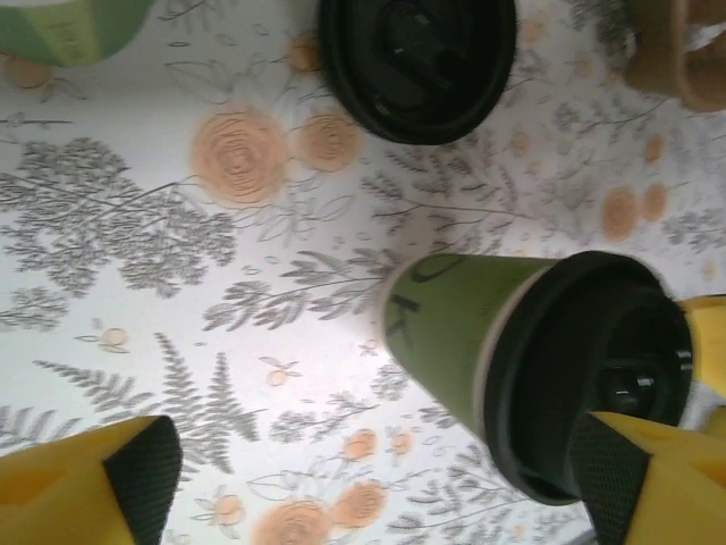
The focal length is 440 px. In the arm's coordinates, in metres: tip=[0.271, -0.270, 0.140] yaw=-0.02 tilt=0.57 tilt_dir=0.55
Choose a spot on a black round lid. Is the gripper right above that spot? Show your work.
Black round lid: pixel (416, 68)
Where the gripper would land: (244, 312)
Offset right in the picture ≈ 0.078 m
Offset up in the picture ≈ 0.108 m
Picture right, in the arm's axes = (cos(yaw), sin(yaw)) = (cos(-0.02), sin(-0.02)) = (1.000, -0.020)
Picture up, in the arm's axes = (-sin(yaw), cos(yaw)) = (0.020, 1.000)
Move = offset right × picture right + offset up × picture up = 0.078 × (1.000, -0.020) + 0.108 × (0.020, 1.000) = (0.080, 0.106) m
Target = tip + move = (0.271, -0.270) + (0.080, 0.106) = (0.351, -0.164) m
Length of the move = √(0.080² + 0.106²) = 0.133 m
Lined up (within 0.02 m)? 0.133 ≥ 0.02, so no
